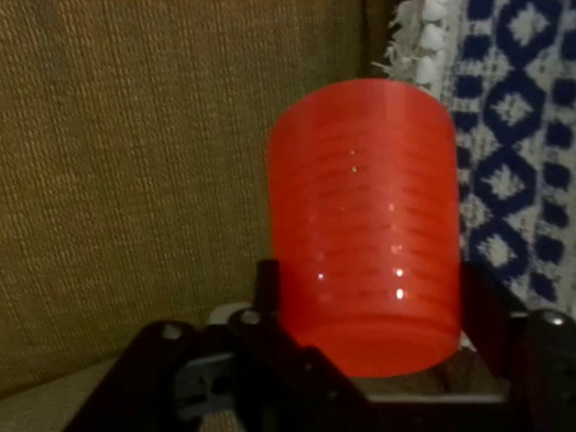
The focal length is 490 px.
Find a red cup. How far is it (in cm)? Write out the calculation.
Location: (361, 143)
Edges: (357, 80), (373, 376)
Size in pixels = √((373 - 357)² + (376 - 80)²) = 296 px
Physical size ≈ 9.6 cm
Depth = focal length × physical size / size in pixels = 490 × 9.6 / 296 = 15.9 cm
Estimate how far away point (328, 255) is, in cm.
14.6
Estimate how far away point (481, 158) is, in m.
0.311
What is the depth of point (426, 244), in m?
0.147
